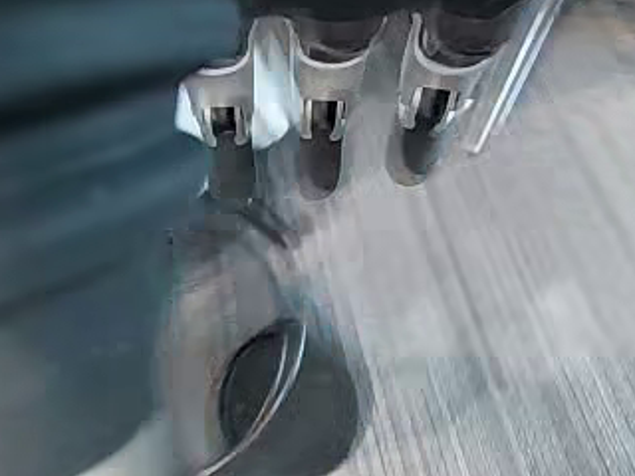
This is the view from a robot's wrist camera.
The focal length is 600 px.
- Let me check the distance from the surface at x=556, y=437 to the surface at x=407, y=211.
A) 1367 mm
B) 2996 mm
C) 624 mm
D) 285 mm
- D
- Can you tell if the surface at x=580, y=76 is more than 400 mm away from the camera?
A) No
B) Yes
- B
- Could you tell me how far apart the surface at x=580, y=76 and the surface at x=618, y=463 really are?
A) 255 mm
B) 411 mm
- B
- What's the length of the vector from the surface at x=413, y=147 to the surface at x=405, y=274?
A) 526 mm
B) 926 mm
- A
- Where along the depth axis is the surface at x=413, y=147, counting from the camera?
A) 96 mm
B) 167 mm
- B
- Give me the range from the camera to the surface at x=471, y=56.
A) 126 mm
B) 31 mm
C) 62 mm
- A
- Is the surface at x=556, y=437 farther from the camera than the surface at x=407, y=211?
A) Yes
B) No
- B
